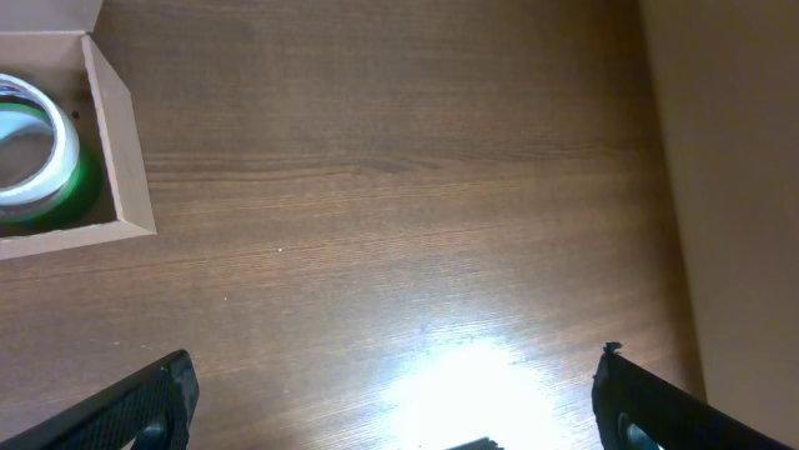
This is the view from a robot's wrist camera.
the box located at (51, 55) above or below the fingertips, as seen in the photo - above
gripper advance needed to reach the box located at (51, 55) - 25.0 cm
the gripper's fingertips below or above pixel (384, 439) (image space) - above
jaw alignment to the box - left by 25.7 cm and up by 6.1 cm
